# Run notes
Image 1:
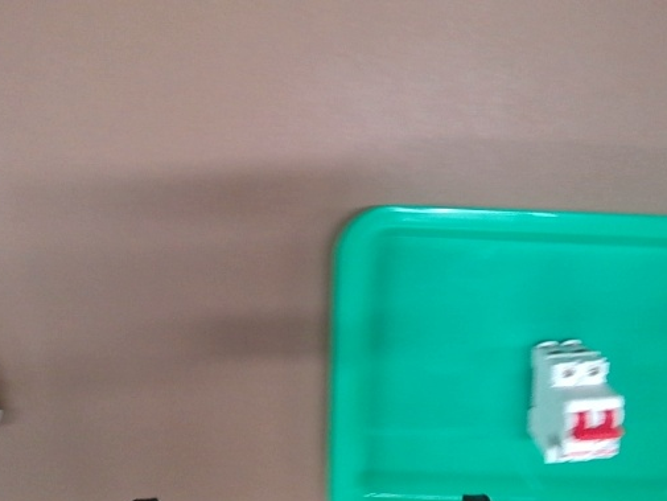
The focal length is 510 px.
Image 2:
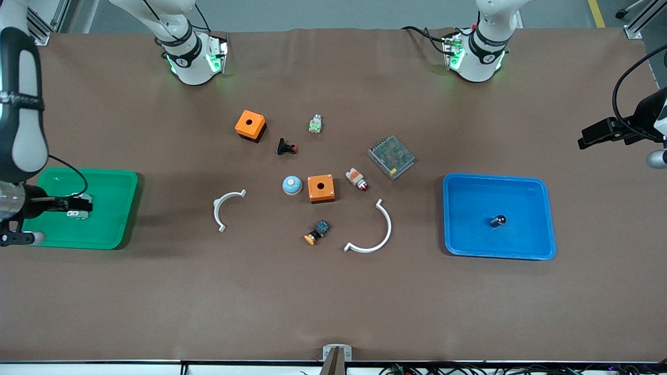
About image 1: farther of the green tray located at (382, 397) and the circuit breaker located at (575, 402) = the green tray
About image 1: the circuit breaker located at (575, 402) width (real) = 6.6cm
